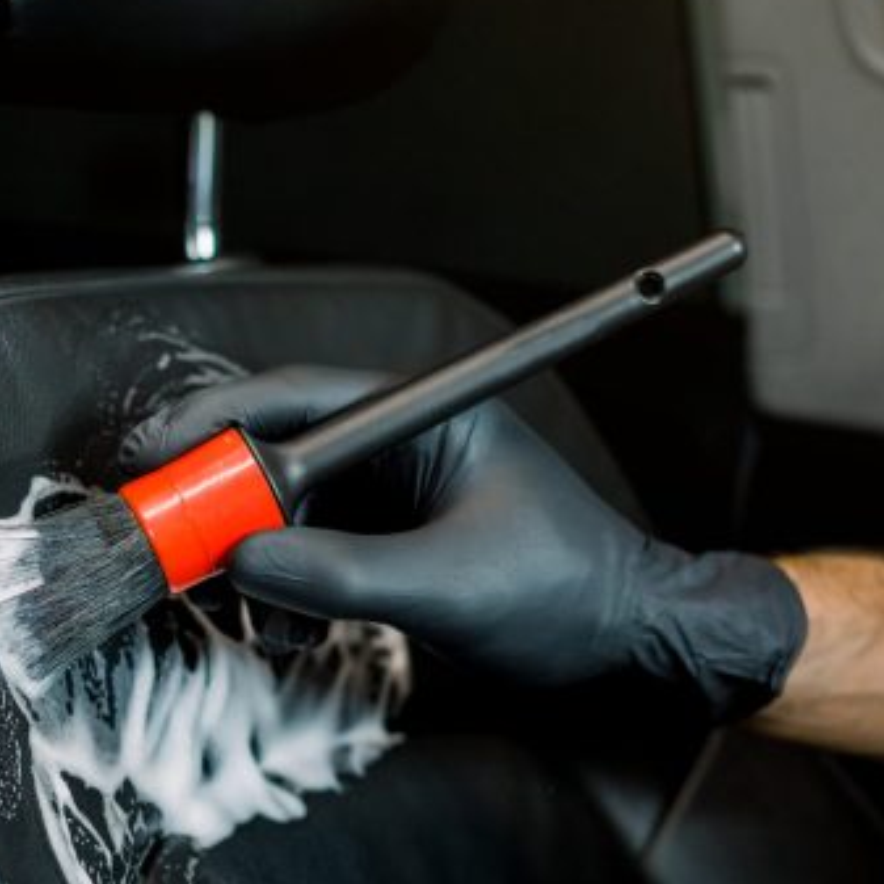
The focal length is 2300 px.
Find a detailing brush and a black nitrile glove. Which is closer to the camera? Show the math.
Detailing brush: at (258, 483), depth ≈ 57.9 cm
Black nitrile glove: at (497, 552), depth ≈ 63.7 cm
Depths: 57.9 < 63.7
Answer: detailing brush
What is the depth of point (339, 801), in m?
0.686
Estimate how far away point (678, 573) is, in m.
0.700
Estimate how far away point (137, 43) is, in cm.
62.8
